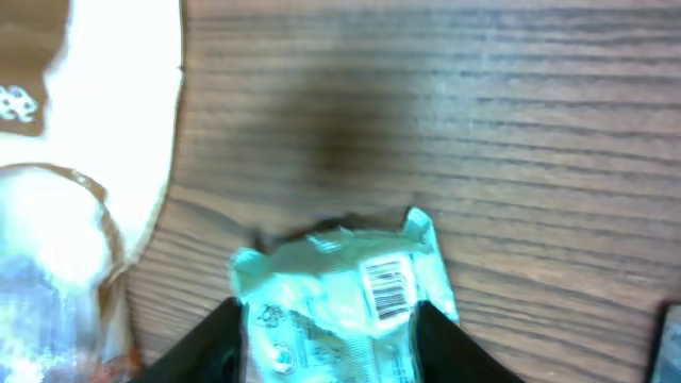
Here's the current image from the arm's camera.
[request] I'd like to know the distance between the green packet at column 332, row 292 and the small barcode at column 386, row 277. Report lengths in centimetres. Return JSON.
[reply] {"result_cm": 1.7}
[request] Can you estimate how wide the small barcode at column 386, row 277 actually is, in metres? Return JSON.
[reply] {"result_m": 0.011}
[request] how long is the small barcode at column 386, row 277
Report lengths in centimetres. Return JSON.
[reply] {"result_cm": 1.6}
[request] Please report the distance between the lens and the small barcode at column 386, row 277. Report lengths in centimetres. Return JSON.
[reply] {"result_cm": 10.7}
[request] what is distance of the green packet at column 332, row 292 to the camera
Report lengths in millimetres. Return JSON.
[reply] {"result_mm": 106}
